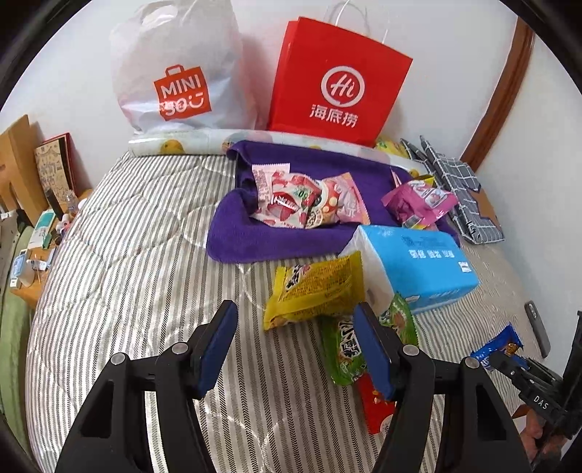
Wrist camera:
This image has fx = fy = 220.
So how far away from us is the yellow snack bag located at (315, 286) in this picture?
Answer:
16.6 cm
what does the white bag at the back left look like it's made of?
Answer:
It looks like thin, translucent plastic.
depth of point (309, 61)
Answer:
28.8 cm
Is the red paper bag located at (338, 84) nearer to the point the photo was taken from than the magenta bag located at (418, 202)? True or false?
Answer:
False
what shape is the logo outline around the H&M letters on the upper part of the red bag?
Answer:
a circle
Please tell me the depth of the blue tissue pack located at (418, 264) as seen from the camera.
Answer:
18.7 cm
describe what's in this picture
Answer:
Black robot grippers reach over a striped bed holding colourful snack packets, a purple cloth, a blue and white box, a white plastic bag and a red H&M bag.
